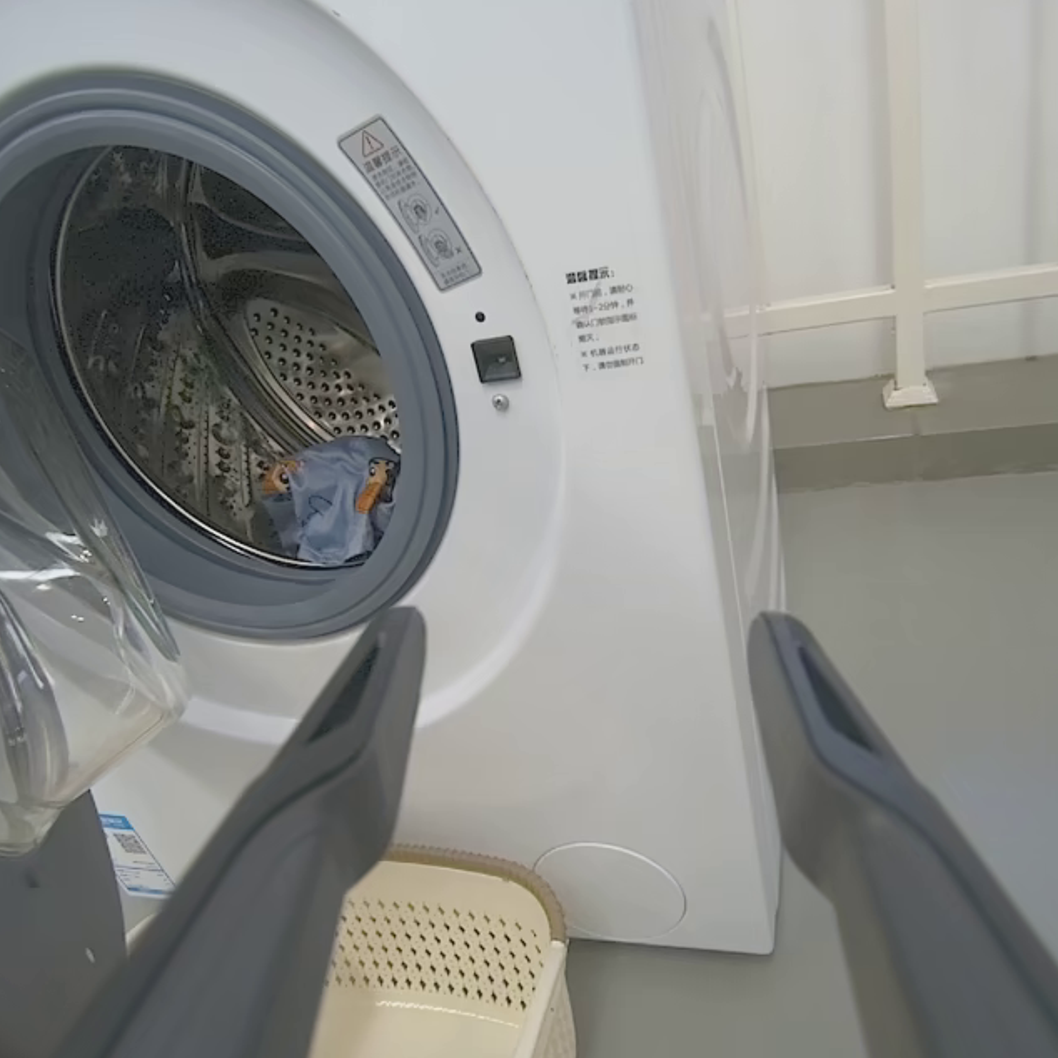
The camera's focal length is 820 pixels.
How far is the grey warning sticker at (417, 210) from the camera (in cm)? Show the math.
True size ≈ 8.1 cm
Endpoints: (360, 127), (466, 281)
Size in the image = √((466 - 360)² + (281 - 127)²) = 187 px
Distance = focal length · true size / size in the image = 820 · 8.1 / 187 = 35.5 cm
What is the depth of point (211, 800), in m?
0.596
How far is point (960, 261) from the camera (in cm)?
110.1
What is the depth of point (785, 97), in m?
0.986
